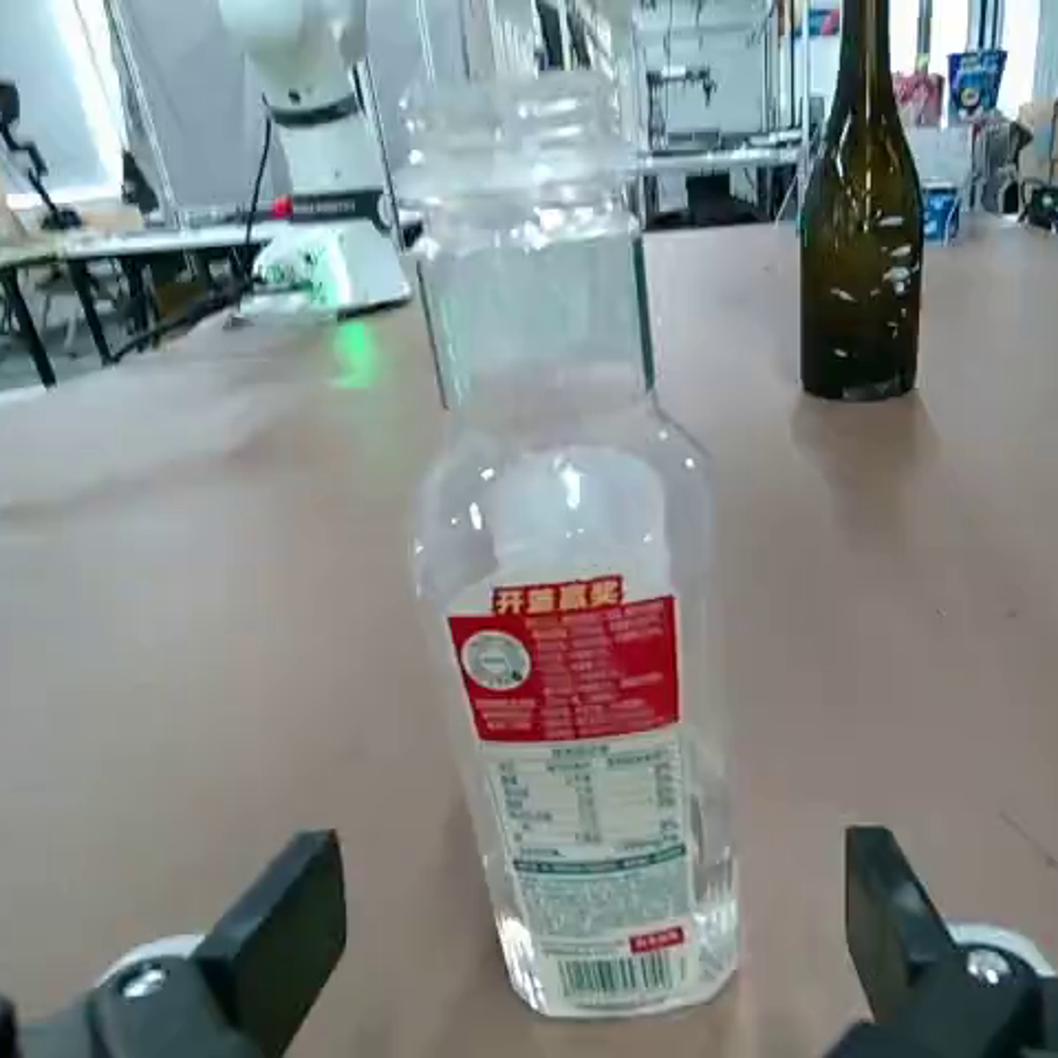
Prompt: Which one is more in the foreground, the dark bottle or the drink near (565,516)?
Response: drink

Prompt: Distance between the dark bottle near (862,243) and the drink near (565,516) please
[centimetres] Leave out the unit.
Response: 49.9

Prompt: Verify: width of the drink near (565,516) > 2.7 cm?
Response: yes

